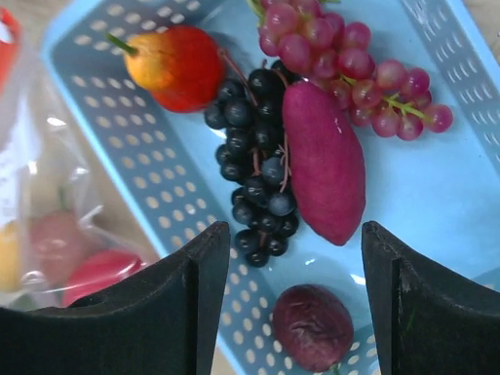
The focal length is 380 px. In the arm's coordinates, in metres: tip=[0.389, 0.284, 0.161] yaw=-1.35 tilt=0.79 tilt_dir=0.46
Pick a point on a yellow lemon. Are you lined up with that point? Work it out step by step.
Yellow lemon: pixel (0, 266)
Where the gripper would land if lowered vertically: (331, 194)
Error right in the picture ≈ -0.270 m
Error up in the picture ≈ -0.066 m
Picture right, in the arm's axes = (cos(yaw), sin(yaw)) = (cos(-1.35), sin(-1.35)) = (0.219, -0.976)
Picture up, in the arm's axes = (-sin(yaw), cos(yaw)) = (0.976, 0.219)
Move = error right · picture right + error up · picture up = -0.270 · (0.219, -0.976) + (-0.066) · (0.976, 0.219) = (-0.124, 0.249) m
New position = tip + move = (0.389, 0.284) + (-0.124, 0.249) = (0.265, 0.533) m
Distance to move = √((-0.124)² + 0.249²) = 0.278 m
Lined up (within 0.02 m)? 0.278 ≥ 0.02, so no
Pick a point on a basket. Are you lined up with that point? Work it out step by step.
Basket: pixel (474, 195)
Where the gripper would land if lowered vertically: (331, 194)
Error right in the picture ≈ 0.092 m
Error up in the picture ≈ -0.005 m
Picture right, in the arm's axes = (cos(yaw), sin(yaw)) = (cos(-1.35), sin(-1.35)) = (0.219, -0.976)
Picture up, in the arm's axes = (-sin(yaw), cos(yaw)) = (0.976, 0.219)
Move = error right · picture right + error up · picture up = 0.092 · (0.219, -0.976) + (-0.005) · (0.976, 0.219) = (0.015, -0.091) m
New position = tip + move = (0.389, 0.284) + (0.015, -0.091) = (0.404, 0.193) m
Distance to move = √(0.015² + (-0.091)²) = 0.092 m
Lined up (within 0.02 m)? 0.092 ≥ 0.02, so no
